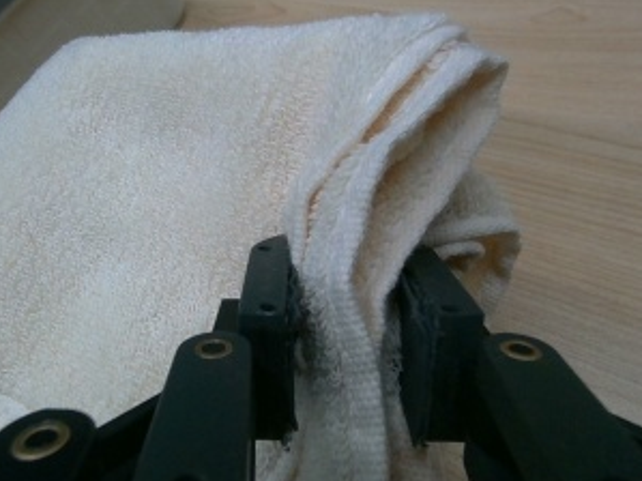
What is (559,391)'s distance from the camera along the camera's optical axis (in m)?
0.059

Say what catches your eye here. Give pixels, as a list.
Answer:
- towel [110,202]

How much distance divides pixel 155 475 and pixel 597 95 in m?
0.196

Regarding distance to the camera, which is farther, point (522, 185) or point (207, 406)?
point (522, 185)

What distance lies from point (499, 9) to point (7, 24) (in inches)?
8.91

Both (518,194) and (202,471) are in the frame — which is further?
(518,194)

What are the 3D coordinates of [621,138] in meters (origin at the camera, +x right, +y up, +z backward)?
(0.105, 0.036, -0.168)

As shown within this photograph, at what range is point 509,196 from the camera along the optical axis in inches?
6.59

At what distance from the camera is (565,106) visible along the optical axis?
181 millimetres

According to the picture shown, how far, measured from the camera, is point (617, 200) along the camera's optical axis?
156 mm

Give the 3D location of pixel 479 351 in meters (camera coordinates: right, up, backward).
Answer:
(0.023, -0.016, -0.070)

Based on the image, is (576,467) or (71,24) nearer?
(576,467)

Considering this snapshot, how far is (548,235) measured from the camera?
156 mm

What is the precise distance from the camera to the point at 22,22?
8.33 inches

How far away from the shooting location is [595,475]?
0.047 metres

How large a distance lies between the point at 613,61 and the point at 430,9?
0.089 m

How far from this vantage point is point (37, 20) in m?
0.217

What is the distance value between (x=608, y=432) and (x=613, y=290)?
10.4 centimetres
